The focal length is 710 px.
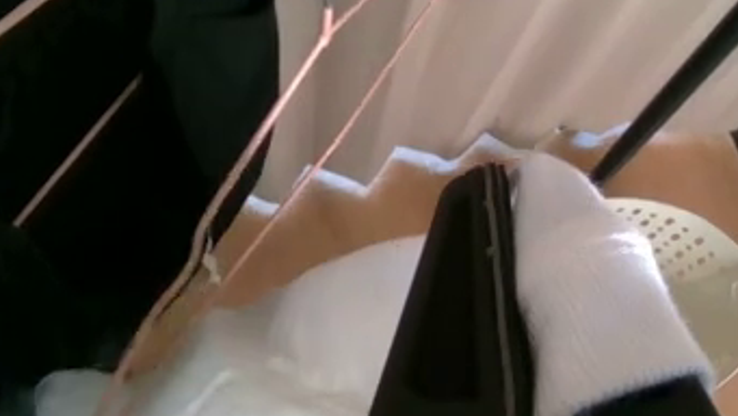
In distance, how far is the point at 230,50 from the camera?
20.28 inches

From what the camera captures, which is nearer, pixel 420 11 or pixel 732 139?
pixel 420 11

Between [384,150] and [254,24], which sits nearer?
[254,24]

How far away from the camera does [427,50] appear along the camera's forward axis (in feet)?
3.779

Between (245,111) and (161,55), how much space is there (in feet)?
0.372

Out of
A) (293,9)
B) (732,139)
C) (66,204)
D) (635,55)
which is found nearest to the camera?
(66,204)

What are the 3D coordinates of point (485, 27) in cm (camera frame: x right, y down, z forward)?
(18.8, -28.9, 111.8)

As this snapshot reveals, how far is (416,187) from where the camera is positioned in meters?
1.543

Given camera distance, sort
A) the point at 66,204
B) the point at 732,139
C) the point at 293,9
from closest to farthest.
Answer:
1. the point at 66,204
2. the point at 293,9
3. the point at 732,139

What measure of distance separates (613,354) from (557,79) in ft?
4.209

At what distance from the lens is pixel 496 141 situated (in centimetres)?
148.7

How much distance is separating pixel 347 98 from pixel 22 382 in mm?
822

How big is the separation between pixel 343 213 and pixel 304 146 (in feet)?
0.702

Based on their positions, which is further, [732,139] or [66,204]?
[732,139]

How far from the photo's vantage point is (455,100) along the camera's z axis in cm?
130.9

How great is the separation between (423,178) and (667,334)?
1.474 meters

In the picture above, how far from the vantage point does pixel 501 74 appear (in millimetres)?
1252

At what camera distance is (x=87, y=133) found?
0.454m

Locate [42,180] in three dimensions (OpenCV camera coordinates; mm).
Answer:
(-186, -16, 436)

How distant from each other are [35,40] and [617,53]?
105.9cm

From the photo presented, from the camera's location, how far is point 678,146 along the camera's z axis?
1.663 metres

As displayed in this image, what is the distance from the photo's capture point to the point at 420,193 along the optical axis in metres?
1.533

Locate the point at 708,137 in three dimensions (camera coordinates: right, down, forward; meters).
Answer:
(0.841, -0.177, 1.667)
